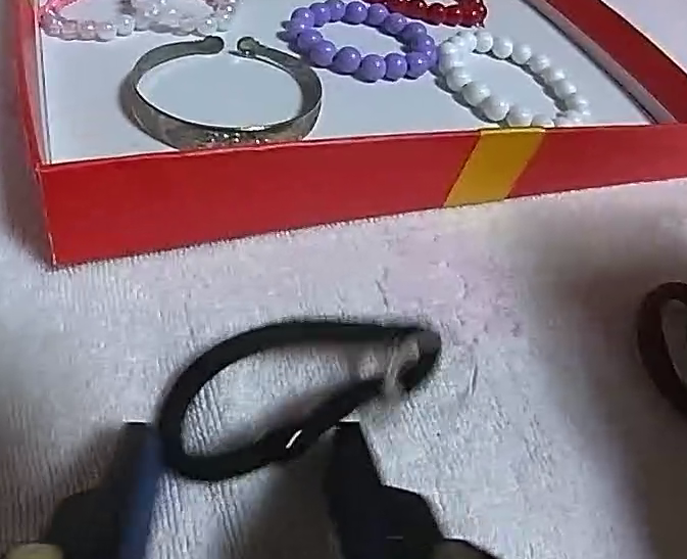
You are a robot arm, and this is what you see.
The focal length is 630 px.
The camera sees the spot at 350,174 at a depth of 0.159 meters.
The straight-line distance between the spot at 438,66 and the spot at 95,354 is 0.170 meters.
Looking at the spot at 438,66 and the spot at 95,354, the camera sits closer to the spot at 95,354.
The spot at 512,441 sits 0.141 meters from the camera.
Of the spot at 482,446 and the spot at 483,164, the more remote from the camera is the spot at 483,164.
The z-distance from the camera to the spot at 365,166 is 0.158 meters.
